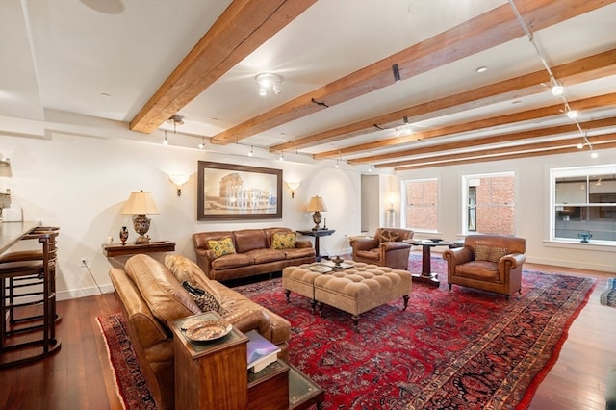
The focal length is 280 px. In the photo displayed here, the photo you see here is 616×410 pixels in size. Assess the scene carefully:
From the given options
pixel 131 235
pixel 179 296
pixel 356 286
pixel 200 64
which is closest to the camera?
pixel 179 296

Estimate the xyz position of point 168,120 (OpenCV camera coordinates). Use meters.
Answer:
(-2.06, -1.25, 4.15)

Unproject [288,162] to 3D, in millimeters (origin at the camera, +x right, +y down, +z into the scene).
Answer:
(-458, -993, 6500)

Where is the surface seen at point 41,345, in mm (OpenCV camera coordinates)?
(-2475, 1312, 2607)

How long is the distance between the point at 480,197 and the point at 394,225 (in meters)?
2.49

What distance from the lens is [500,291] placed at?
3.84 m

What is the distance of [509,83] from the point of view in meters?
2.79

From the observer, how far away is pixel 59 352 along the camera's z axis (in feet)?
8.25

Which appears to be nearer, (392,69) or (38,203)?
(392,69)

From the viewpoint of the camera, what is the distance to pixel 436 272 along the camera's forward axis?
5.43 meters

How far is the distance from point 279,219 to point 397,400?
468 centimetres

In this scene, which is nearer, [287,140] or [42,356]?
[42,356]

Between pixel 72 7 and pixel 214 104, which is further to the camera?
pixel 214 104

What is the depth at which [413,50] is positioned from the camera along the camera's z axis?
7.11 ft

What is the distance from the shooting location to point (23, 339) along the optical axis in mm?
2768

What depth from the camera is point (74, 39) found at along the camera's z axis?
2.12 m

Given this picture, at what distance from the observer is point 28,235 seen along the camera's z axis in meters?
2.54

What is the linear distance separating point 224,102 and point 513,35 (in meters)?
2.84

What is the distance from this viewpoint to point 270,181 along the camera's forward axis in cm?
612

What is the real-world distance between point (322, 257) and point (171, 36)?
550 centimetres

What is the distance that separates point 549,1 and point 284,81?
2.01 m

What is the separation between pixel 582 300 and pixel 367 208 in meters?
5.52

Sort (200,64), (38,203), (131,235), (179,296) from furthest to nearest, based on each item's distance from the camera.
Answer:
(131,235), (38,203), (200,64), (179,296)
